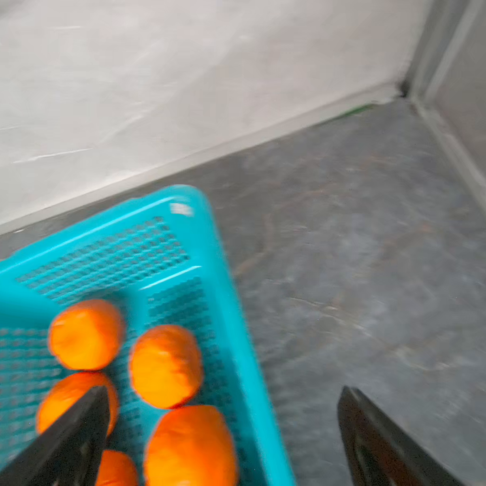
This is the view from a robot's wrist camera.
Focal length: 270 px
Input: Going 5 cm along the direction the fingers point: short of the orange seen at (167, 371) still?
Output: Yes
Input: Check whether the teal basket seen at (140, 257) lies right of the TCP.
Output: No
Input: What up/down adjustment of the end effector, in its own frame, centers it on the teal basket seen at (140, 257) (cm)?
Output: The gripper should go 5.7 cm down.
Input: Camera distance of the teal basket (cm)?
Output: Approximately 29.6 cm.
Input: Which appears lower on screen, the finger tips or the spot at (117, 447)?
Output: The spot at (117, 447) is lower in the picture.
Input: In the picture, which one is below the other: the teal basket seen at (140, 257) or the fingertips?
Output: In the picture, the fingertips are below the teal basket seen at (140, 257).
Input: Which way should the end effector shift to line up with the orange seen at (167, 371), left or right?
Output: The orange seen at (167, 371)? left.
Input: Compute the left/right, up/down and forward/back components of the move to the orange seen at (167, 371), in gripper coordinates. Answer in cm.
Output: Go 5.5 cm left, 11.1 cm down and 10.2 cm forward.
